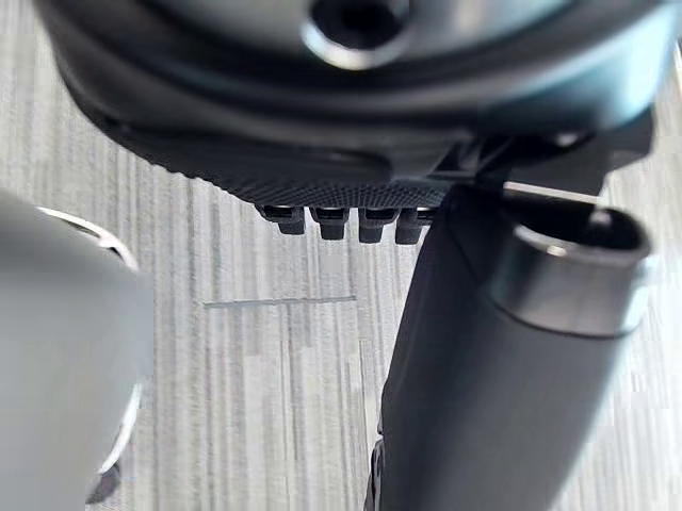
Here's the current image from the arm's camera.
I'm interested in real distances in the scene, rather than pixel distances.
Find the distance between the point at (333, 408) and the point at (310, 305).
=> approximately 231 millimetres
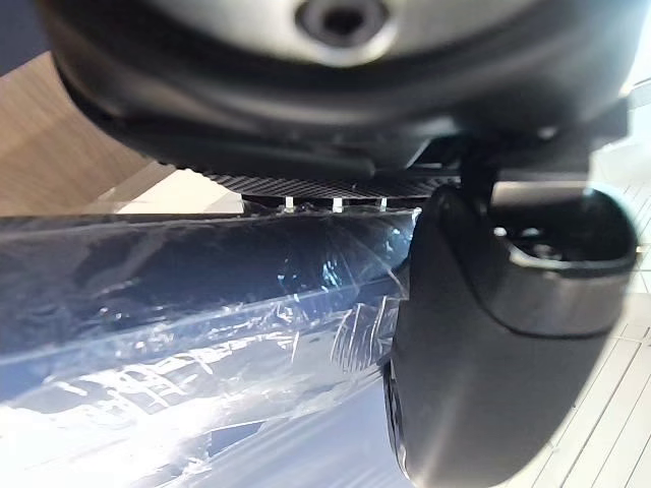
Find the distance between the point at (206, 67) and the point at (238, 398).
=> approximately 77 millimetres
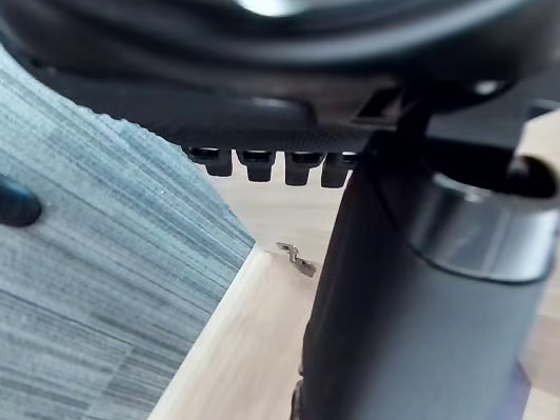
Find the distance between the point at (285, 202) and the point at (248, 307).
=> approximately 311 millimetres
